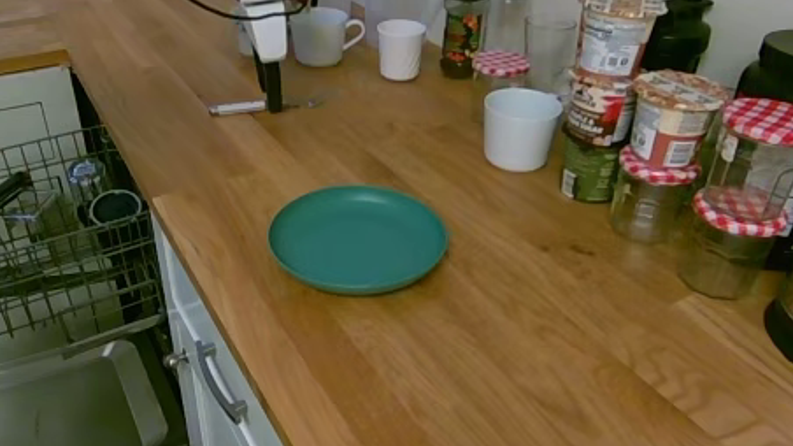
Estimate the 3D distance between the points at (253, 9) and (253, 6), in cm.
0.6
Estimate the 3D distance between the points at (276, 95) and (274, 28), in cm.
12.3
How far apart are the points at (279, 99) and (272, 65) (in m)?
0.058
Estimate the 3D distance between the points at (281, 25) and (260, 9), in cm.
3.4
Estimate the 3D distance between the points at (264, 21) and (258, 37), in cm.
2.2
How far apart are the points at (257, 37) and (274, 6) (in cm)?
4.7
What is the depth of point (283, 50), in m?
0.913
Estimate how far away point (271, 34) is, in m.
0.899
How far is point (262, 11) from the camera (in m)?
0.889
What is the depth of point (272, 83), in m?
0.981
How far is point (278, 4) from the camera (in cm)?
89.4
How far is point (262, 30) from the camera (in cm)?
89.5
